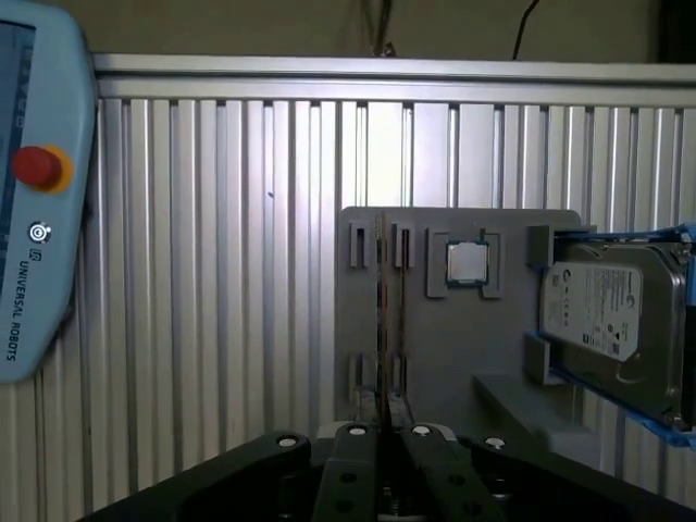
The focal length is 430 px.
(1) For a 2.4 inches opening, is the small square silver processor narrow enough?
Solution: Yes.
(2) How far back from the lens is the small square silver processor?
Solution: 13.8 inches.
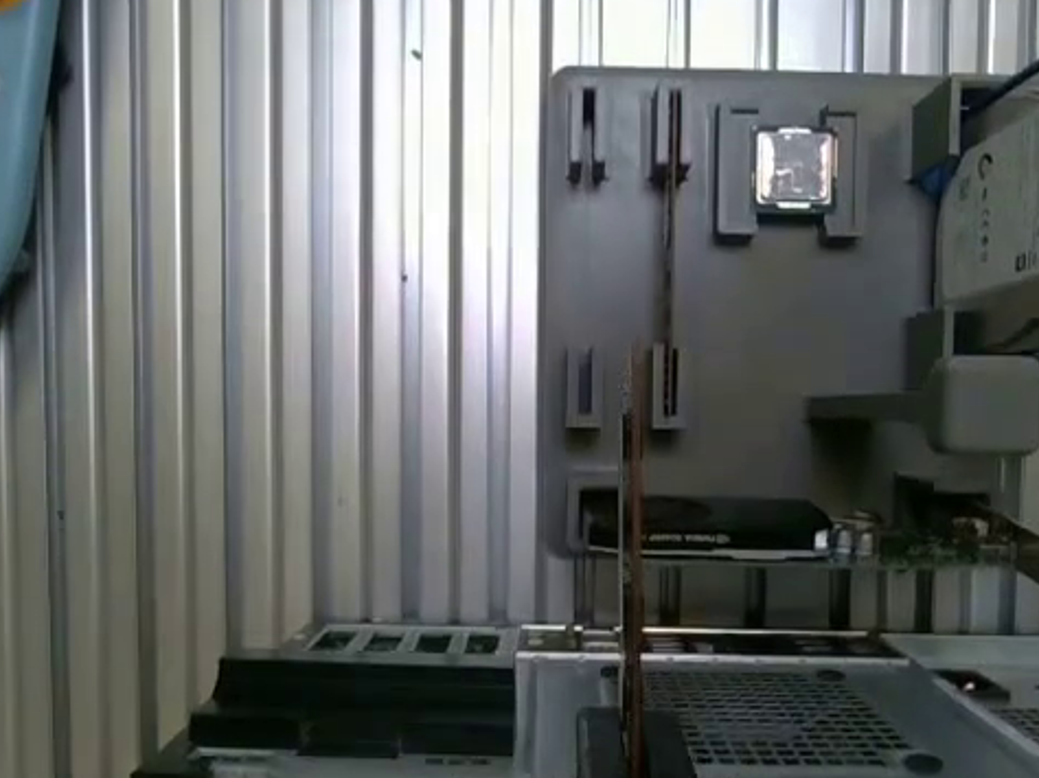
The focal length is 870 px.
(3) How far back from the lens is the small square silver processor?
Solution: 14.4 inches.
